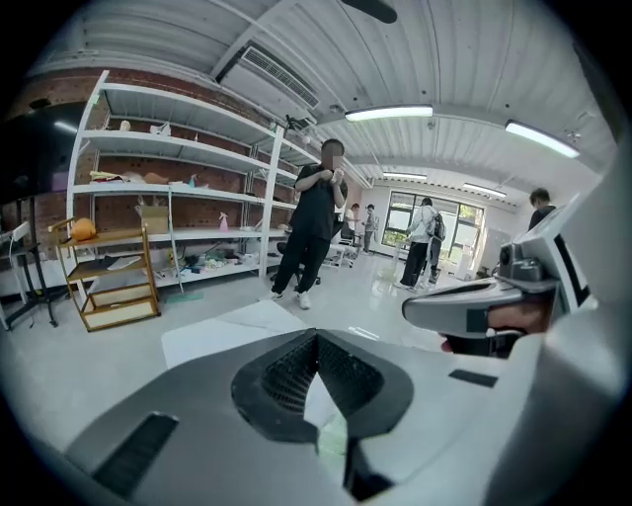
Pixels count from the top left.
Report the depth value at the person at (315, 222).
about 1.211 metres
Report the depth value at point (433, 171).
about 3.192 metres
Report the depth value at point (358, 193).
about 5.446 metres
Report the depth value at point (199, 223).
about 1.673 metres
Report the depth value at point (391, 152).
about 3.030 metres
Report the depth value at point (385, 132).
about 2.333 metres
